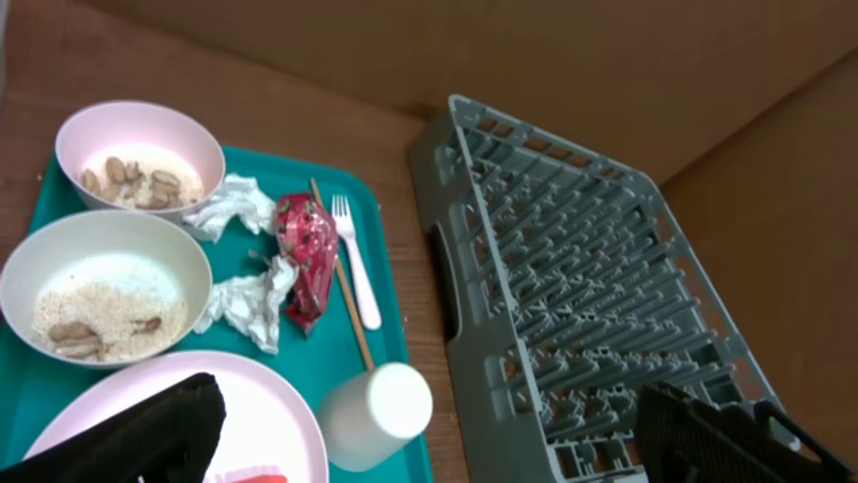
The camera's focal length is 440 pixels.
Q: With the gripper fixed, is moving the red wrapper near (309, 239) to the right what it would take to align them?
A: yes
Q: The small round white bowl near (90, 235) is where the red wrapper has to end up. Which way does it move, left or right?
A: left
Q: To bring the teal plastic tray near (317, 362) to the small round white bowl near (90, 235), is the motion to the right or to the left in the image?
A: left
